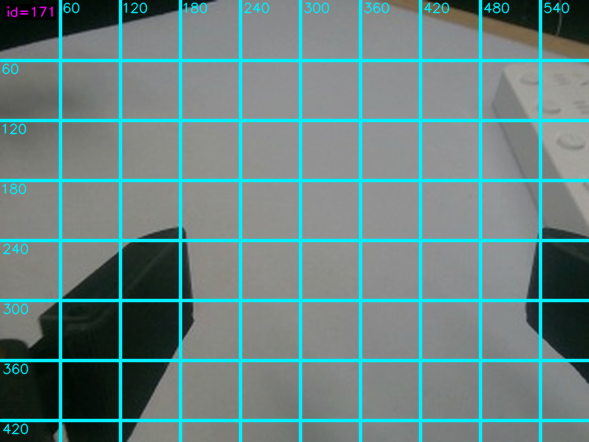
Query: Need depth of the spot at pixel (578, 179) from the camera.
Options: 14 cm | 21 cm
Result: 21 cm
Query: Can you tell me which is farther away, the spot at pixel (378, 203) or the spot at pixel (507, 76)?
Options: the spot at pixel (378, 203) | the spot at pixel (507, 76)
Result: the spot at pixel (507, 76)
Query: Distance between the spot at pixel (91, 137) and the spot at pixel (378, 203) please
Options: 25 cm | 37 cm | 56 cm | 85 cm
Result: 25 cm
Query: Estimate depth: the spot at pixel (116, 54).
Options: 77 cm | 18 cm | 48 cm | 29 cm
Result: 48 cm
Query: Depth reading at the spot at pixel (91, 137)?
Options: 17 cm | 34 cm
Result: 34 cm
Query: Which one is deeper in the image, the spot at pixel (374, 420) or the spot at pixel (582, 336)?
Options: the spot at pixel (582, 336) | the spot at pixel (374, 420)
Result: the spot at pixel (374, 420)
